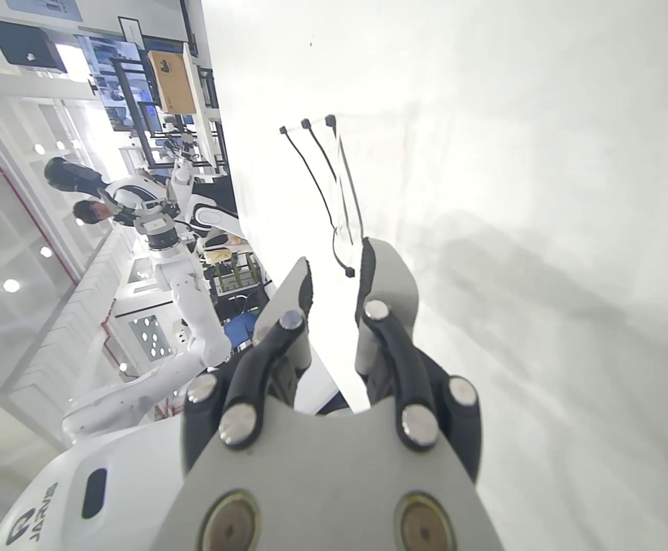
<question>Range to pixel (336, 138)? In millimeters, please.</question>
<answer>about 192 millimeters</answer>
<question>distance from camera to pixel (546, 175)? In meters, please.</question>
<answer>about 0.085 meters</answer>
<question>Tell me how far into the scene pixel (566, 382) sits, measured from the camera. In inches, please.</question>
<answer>about 3.7 inches</answer>
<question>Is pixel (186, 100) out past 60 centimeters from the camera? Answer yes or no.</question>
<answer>yes</answer>
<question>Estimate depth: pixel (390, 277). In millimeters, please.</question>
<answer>about 96 millimeters</answer>
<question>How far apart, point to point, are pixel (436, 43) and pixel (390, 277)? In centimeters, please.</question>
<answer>about 10.9 centimeters</answer>
